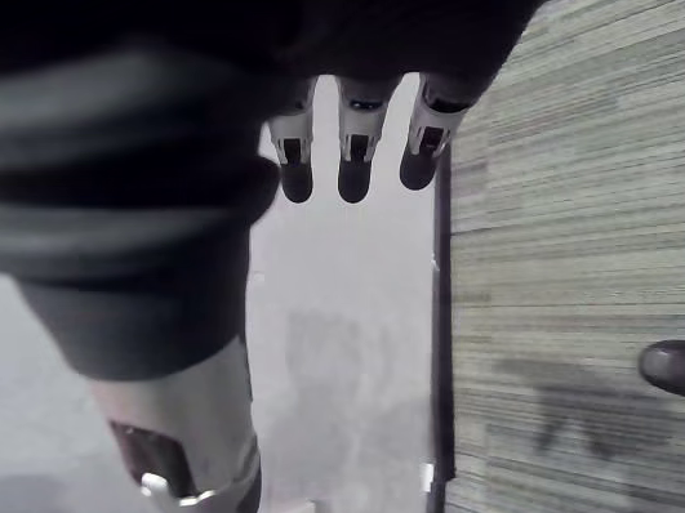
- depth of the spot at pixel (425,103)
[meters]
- about 0.124m
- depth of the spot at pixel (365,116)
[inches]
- about 5.1in
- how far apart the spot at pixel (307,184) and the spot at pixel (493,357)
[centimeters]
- about 59.9cm
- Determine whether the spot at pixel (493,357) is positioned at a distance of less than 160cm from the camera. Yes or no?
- yes
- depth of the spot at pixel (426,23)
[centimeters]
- about 6.6cm
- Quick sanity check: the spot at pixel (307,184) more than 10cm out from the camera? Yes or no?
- yes
